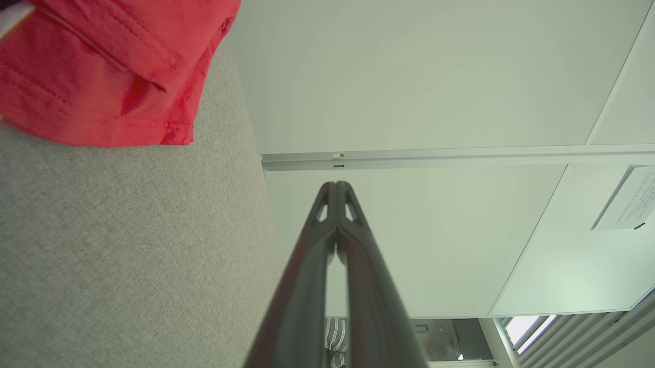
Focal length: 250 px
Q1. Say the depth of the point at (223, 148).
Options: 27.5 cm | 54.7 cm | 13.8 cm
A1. 27.5 cm

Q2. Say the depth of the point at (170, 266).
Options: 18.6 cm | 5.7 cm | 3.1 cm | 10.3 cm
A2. 18.6 cm

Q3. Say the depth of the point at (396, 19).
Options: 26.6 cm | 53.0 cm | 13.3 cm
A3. 53.0 cm

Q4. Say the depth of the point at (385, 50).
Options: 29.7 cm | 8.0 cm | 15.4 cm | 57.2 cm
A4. 57.2 cm

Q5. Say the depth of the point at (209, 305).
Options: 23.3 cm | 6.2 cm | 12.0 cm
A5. 23.3 cm

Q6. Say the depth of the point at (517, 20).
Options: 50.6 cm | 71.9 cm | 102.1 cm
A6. 50.6 cm

